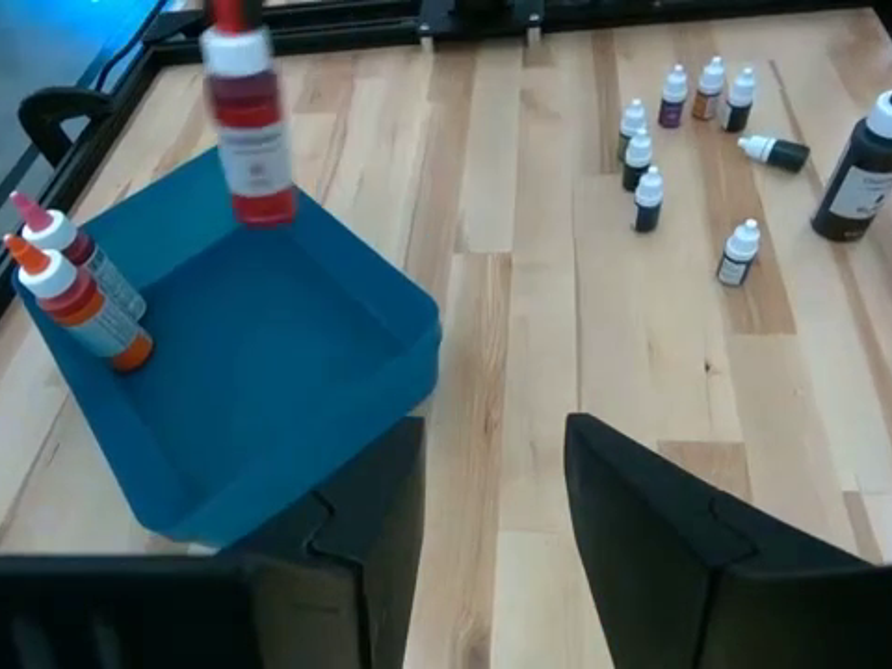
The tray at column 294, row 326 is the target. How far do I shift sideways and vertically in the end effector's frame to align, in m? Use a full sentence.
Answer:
To line the gripper up with the tray at column 294, row 326 in its own frame, it should move 0.117 meters left and 0.081 meters down.
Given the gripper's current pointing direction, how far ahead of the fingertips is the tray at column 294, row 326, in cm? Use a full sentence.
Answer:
Projected onto the approach axis, the distance from the fingertips to the tray at column 294, row 326 comes to 30.6 centimeters.
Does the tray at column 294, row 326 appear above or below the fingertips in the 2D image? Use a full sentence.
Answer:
In the 2D image, the tray at column 294, row 326 is above the fingertips.
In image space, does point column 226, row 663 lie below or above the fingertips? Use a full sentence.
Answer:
In the image, point column 226, row 663 is below the fingertips.
